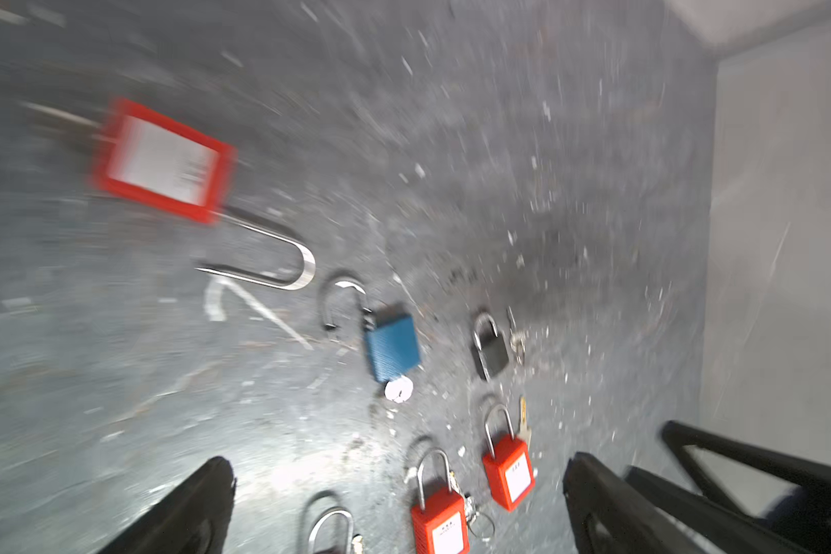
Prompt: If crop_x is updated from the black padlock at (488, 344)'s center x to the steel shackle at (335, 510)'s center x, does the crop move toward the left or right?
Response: Left

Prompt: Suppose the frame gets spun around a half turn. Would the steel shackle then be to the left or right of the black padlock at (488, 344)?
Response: Right

